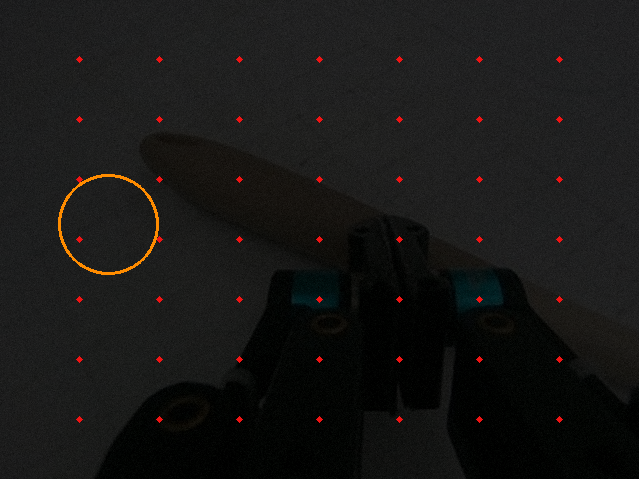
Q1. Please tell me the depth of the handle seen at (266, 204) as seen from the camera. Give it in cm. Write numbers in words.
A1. Eleven centimetres.

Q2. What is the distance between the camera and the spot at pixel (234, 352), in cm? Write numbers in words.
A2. Eleven centimetres.

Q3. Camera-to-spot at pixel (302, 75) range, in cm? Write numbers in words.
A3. Seventeen centimetres.

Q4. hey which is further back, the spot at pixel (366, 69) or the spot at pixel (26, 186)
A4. The spot at pixel (366, 69).

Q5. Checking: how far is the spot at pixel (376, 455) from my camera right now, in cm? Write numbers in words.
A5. Ten centimetres.

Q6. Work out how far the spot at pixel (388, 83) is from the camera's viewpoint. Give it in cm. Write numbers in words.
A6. Seventeen centimetres.

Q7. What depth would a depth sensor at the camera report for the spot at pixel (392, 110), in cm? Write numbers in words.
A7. Sixteen centimetres.

